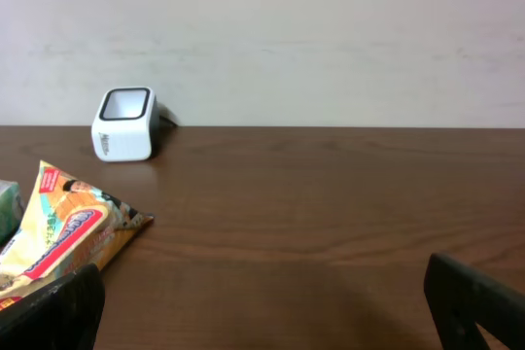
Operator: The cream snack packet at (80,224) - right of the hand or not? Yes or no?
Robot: no
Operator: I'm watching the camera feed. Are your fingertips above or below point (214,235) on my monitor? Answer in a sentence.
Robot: The fingertips appear below point (214,235) in the frame.
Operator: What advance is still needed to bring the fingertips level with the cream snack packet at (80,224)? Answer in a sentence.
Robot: Measured along the approach axis, the fingertips are short of the cream snack packet at (80,224) by 16 centimeters.
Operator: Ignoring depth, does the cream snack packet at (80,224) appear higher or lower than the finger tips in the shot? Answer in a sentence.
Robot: In the shot, the cream snack packet at (80,224) appears higher than the finger tips.
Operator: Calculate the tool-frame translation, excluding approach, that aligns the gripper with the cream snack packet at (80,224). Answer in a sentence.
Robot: To line the gripper up with the cream snack packet at (80,224) in its own frame, it should move 16 centimeters left and 9 centimeters down.
